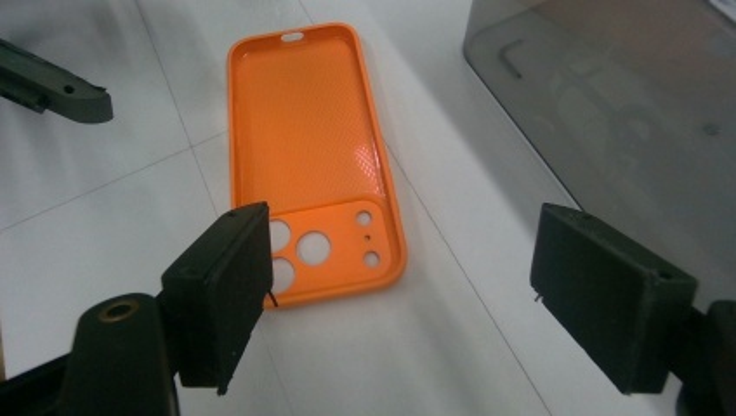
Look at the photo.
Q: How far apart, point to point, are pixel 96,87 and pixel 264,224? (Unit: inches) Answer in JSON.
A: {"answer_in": 3.8}
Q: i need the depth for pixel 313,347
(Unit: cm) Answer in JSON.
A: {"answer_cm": 16.3}
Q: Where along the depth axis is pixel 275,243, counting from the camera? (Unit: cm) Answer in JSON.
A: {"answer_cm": 18.0}
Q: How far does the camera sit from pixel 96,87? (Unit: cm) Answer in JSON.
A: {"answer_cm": 13.6}
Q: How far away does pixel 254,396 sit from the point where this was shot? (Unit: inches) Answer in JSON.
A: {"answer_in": 6.2}
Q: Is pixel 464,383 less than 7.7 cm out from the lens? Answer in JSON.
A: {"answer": false}
